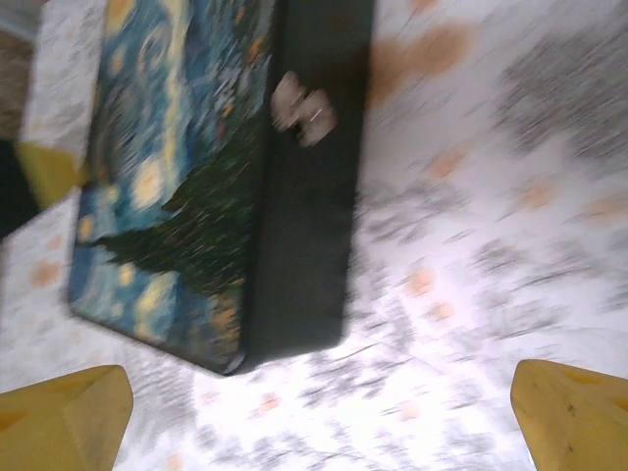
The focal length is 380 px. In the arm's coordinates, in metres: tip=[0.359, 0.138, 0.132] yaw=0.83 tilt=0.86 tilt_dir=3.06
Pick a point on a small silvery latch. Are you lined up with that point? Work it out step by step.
Small silvery latch: pixel (301, 110)
Spot straight below the gripper: (461, 344)
Offset right in the image: about -0.041 m
Offset up in the image: about 0.109 m
Image right, in the arm's axes = (cos(yaw), sin(yaw)) = (cos(0.83), sin(0.83)) = (0.675, 0.738)
Image up, in the arm's axes = (-sin(yaw), cos(yaw)) = (-0.738, 0.675)
Move = offset right * image right + offset up * image up = -0.041 * (0.675, 0.738) + 0.109 * (-0.738, 0.675) = (-0.108, 0.043) m
Goal = tip + move = (0.359, 0.138) + (-0.108, 0.043) = (0.251, 0.181) m
Distance to move = sqrt((-0.108)^2 + 0.043^2) = 0.116 m
Lined up (within 0.02 m)? 0.116 >= 0.02, so no
